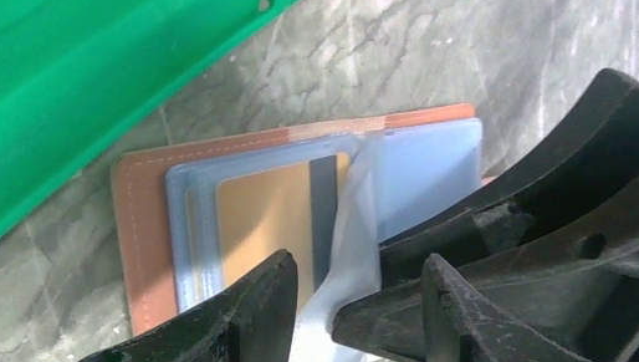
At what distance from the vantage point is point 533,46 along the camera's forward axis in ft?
0.92

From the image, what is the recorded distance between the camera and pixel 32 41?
101mm

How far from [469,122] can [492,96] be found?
34 mm

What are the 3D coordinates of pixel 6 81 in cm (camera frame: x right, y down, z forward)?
(-5.1, -1.6, 9.4)

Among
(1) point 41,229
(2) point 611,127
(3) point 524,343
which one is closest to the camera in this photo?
(3) point 524,343

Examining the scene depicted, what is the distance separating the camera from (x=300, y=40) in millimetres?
181

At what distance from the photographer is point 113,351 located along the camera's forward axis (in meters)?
0.08

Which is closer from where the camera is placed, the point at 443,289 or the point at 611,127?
the point at 443,289

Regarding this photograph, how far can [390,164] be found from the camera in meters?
0.21

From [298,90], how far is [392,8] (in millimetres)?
54

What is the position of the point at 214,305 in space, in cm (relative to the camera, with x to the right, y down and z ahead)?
(-1.9, 2.4, 10.3)

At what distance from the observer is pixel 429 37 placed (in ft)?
0.73

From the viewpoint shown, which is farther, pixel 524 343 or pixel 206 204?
pixel 206 204

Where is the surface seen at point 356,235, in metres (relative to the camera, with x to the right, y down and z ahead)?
(0.014, 0.020, 0.199)

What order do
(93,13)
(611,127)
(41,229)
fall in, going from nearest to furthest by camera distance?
(93,13), (41,229), (611,127)

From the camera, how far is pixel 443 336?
99 mm

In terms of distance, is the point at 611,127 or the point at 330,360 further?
the point at 330,360

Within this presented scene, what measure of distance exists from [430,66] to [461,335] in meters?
0.16

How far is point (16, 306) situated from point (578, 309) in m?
0.15

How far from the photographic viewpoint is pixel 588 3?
0.31 meters

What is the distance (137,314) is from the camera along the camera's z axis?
160 millimetres

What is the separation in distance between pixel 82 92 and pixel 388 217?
5.28 inches

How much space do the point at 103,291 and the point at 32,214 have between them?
28mm
